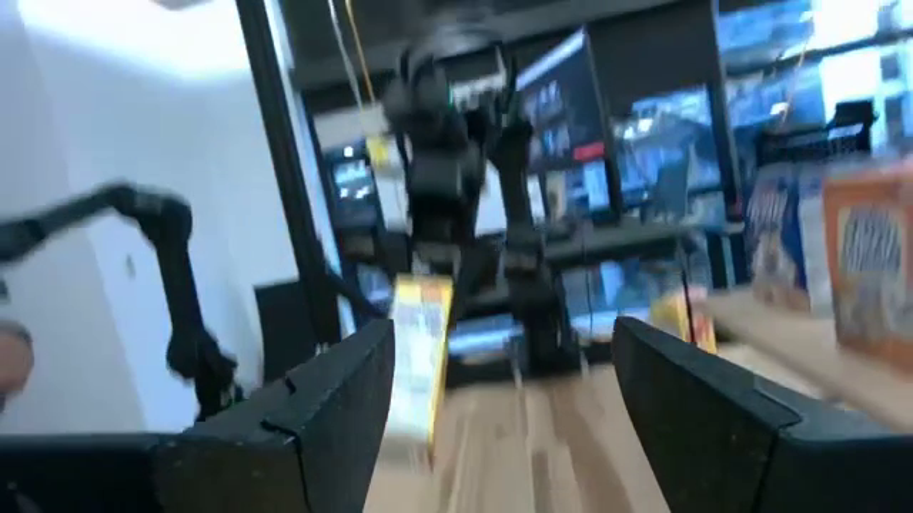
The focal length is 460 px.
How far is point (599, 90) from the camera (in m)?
1.10
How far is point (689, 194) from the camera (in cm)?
340.1
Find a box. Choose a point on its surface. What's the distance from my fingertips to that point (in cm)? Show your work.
Where the fingertips would meet: pixel (510, 337), depth ≈ 10.9 cm
Box: pixel (870, 198), depth ≈ 27.4 cm
Forward = object depth - fingertip depth = 27.4 - 10.9 = 16.5 cm
Right of the fingertips ≈ 23.3 cm
Down from the fingertips ≈ -5.4 cm
Total distance = sqrt(forward^2 + right^2 + down^2) = sqrt(16.5^2 + 23.3^2 + (-5.4)^2) = 29.1 cm
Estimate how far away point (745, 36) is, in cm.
317.4
